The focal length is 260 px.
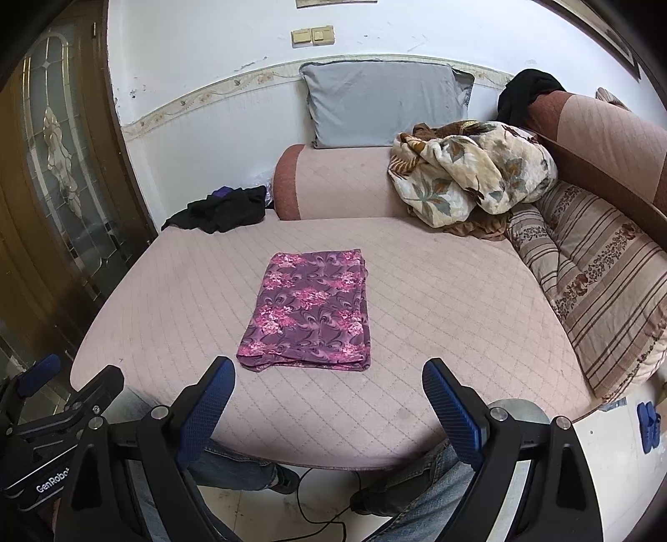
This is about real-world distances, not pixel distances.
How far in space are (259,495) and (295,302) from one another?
59.0 centimetres

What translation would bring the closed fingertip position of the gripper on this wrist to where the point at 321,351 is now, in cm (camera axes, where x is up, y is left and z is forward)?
(-7.3, 1.4, 27.8)

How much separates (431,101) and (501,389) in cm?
92.8

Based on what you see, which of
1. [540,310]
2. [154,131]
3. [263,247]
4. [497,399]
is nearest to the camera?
[497,399]

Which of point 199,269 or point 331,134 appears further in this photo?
point 331,134

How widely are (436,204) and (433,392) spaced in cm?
66.7

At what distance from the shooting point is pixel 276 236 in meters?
0.785

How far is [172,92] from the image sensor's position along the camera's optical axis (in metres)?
0.758

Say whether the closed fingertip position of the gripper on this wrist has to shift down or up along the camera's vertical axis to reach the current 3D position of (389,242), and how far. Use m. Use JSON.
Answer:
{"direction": "up", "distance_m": 0.156}

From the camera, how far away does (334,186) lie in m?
0.796

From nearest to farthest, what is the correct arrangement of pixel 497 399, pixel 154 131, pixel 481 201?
pixel 497 399
pixel 481 201
pixel 154 131

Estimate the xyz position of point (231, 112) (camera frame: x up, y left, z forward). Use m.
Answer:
(0.747, 0.422, 0.861)

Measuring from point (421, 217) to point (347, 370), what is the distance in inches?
20.63

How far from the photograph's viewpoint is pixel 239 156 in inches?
39.17

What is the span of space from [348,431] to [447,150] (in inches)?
27.85

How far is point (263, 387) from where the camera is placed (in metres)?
0.390

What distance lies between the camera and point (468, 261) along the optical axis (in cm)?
58.3

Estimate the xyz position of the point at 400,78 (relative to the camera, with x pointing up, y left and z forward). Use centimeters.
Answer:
(74.1, -25.8, 66.1)

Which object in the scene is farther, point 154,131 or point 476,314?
point 154,131

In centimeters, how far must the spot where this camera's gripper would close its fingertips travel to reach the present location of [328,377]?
28.8

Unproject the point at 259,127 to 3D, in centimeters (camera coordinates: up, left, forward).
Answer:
(67.0, 29.7, 90.8)

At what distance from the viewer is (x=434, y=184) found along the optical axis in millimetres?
661

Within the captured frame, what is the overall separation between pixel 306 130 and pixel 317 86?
215mm

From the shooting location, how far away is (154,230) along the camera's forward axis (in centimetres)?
115.4

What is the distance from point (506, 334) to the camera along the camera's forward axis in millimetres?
402

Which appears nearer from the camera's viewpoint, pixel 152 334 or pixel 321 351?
pixel 321 351

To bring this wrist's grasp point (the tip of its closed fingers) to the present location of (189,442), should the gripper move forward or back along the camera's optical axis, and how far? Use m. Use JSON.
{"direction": "back", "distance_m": 0.064}
